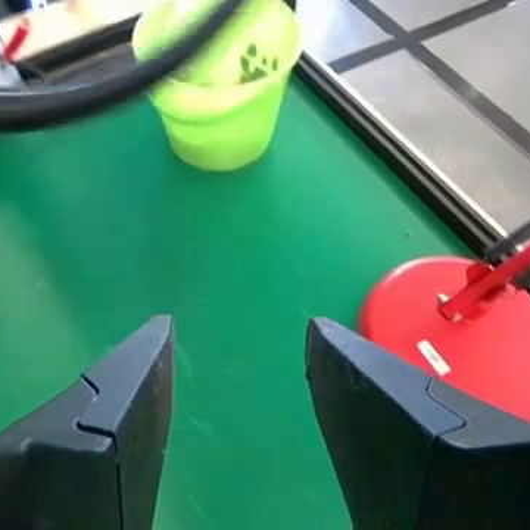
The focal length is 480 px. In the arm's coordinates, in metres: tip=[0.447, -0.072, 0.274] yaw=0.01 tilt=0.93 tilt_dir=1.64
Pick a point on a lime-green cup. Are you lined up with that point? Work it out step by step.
Lime-green cup: at (220, 115)
Spot straight below the gripper: (256, 494)
Offset right in the picture ≈ -0.016 m
Offset up in the picture ≈ 0.274 m
Picture right, in the arm's axes = (cos(yaw), sin(yaw)) = (cos(0.01), sin(0.01)) = (1.000, 0.010)
Picture up, in the arm's axes = (-sin(yaw), cos(yaw)) = (-0.010, 1.000)
Move = offset right × picture right + offset up × picture up = -0.016 × (1.000, 0.010) + 0.274 × (-0.010, 1.000) = (-0.019, 0.274) m
Target = tip + move = (0.447, -0.072) + (-0.019, 0.274) = (0.428, 0.202) m
Length of the move = √((-0.019)² + 0.274²) = 0.275 m
Lined up (within 0.02 m)? 0.275 ≥ 0.02, so no
